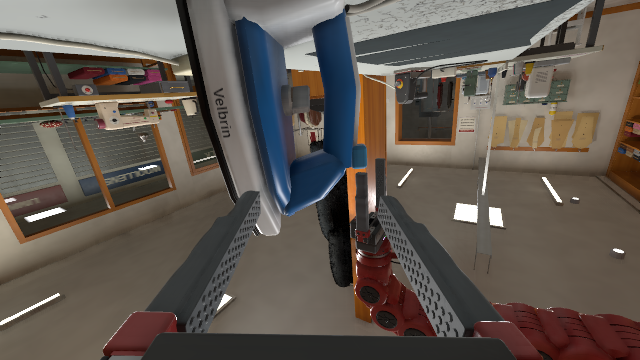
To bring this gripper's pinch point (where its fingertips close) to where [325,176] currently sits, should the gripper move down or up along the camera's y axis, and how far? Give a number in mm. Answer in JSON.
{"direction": "up", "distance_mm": 20}

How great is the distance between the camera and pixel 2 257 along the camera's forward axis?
2.975m

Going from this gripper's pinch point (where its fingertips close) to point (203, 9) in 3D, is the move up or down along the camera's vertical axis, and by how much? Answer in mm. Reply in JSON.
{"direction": "up", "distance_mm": 139}

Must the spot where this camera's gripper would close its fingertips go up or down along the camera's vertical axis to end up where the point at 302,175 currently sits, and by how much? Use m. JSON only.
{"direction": "up", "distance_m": 0.021}

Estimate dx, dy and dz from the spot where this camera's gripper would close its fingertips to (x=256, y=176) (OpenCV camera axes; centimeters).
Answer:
(-6.0, -2.0, 6.0)

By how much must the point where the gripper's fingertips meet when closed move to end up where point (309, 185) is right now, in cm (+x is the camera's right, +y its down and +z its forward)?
(-1.1, -1.1, 8.5)

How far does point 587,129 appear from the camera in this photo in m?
4.196

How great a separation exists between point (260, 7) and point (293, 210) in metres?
0.183

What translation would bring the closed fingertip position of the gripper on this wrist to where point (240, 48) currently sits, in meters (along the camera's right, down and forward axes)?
(-0.063, -0.121, 0.025)

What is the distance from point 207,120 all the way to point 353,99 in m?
0.131

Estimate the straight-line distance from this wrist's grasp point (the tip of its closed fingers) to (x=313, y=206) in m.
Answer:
4.165

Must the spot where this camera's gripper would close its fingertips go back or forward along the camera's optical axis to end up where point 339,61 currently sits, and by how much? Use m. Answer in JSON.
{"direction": "forward", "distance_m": 0.050}

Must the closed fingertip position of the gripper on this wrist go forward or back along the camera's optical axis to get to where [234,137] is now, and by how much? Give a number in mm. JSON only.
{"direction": "forward", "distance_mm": 38}

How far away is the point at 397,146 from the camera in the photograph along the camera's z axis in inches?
239.46

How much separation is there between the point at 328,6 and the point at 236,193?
179 millimetres

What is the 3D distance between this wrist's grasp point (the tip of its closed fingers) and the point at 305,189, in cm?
8.8

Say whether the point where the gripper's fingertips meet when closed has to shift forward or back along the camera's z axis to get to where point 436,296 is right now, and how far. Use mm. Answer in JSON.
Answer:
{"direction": "back", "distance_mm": 80}

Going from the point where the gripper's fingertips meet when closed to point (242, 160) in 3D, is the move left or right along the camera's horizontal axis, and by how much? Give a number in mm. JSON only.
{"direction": "left", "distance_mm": 69}

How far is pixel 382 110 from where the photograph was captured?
1.767 meters

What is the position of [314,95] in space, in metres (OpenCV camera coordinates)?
(-0.084, -1.287, 3.701)
